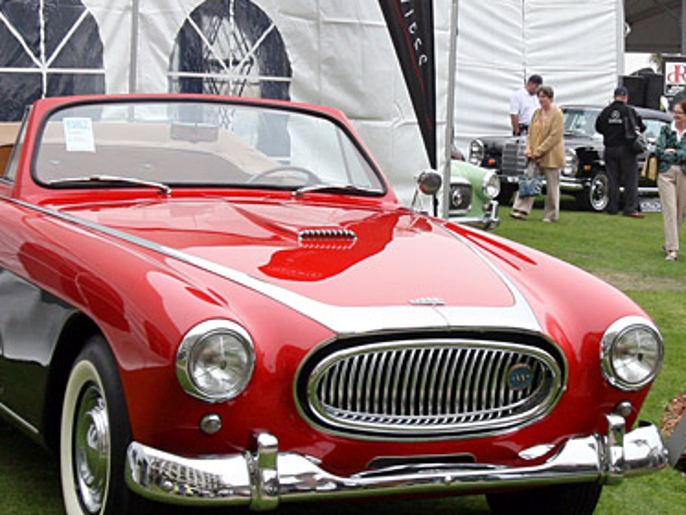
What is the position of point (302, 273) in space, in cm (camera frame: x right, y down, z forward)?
(-13, 5, 526)

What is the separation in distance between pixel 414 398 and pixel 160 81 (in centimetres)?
699

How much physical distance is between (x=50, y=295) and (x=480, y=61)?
14320mm

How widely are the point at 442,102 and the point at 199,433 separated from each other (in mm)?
13613

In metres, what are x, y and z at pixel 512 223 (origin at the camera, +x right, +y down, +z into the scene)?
(2.03, -0.41, 18.36)

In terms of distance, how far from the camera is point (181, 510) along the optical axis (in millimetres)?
5330

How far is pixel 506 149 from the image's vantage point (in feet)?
64.0

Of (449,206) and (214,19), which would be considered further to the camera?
(214,19)

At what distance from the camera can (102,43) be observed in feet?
36.8

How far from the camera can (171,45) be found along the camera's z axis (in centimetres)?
1156

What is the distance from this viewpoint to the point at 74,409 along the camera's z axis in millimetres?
5525

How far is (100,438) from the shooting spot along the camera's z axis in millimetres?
5312

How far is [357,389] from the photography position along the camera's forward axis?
492cm

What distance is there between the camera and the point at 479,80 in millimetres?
19590

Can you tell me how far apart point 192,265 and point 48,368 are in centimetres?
77

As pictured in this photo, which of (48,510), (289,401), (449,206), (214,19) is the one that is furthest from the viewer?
(214,19)

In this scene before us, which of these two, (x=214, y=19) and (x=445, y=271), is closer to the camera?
(x=445, y=271)

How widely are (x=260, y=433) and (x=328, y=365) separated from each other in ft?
0.96

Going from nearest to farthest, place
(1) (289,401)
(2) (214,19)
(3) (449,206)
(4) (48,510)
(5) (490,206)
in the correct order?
(1) (289,401) → (4) (48,510) → (3) (449,206) → (2) (214,19) → (5) (490,206)

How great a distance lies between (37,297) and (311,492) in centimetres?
152

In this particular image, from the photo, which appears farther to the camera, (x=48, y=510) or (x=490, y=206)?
(x=490, y=206)

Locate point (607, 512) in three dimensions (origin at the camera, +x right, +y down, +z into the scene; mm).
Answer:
(1087, 1048, 6289)

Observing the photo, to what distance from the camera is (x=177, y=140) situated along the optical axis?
22.3ft
